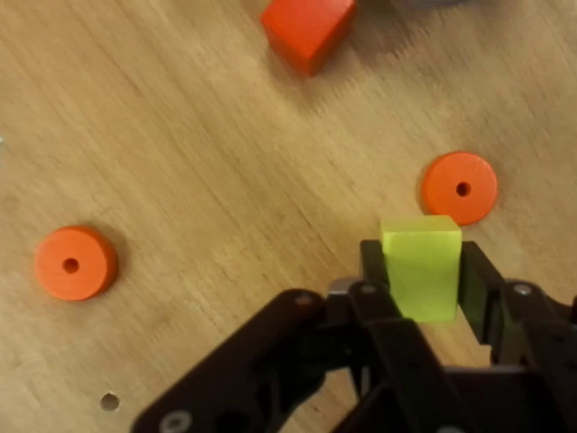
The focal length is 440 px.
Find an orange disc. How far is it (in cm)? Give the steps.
Pixel: (75, 260)
Endpoints: (35, 263), (116, 263)
Size in pixels = 116 − 35 = 81 px
Physical size ≈ 3.8 cm
Distance from the camera = focal length × physical size / size in pixels = 440 × 3.8 / 81 = 20.6 cm
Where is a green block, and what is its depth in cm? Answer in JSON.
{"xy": [422, 238], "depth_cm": 15.4}
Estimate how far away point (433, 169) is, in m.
0.217
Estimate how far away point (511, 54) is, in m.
0.222
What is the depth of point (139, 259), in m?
0.227
